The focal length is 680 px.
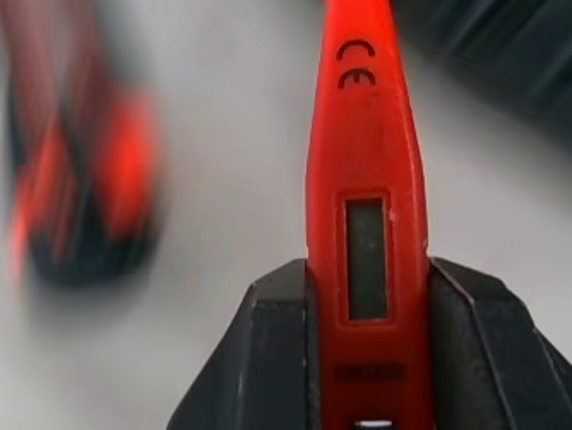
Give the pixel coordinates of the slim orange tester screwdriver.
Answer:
[369,256]

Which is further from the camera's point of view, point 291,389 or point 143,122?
point 143,122

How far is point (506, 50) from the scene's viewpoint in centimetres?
15.7

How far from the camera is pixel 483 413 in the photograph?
0.065 metres

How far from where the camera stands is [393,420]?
0.083m

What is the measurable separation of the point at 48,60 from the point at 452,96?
0.324 feet

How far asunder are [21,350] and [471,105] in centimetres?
11.9

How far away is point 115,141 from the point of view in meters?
0.159

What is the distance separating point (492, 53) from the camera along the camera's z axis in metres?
0.158

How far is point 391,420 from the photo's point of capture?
8.3 cm

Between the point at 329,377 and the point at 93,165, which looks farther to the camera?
the point at 93,165

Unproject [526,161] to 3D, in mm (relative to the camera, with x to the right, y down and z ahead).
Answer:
(56, -12, 156)

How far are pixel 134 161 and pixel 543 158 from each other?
0.312ft

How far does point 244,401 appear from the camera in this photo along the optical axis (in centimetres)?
6.4

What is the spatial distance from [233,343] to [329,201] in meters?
0.023

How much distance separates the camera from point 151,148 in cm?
16.8

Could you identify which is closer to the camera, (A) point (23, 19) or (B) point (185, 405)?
(B) point (185, 405)

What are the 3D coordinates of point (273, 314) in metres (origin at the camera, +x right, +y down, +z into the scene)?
(-0.001, 0.012, 0.079)
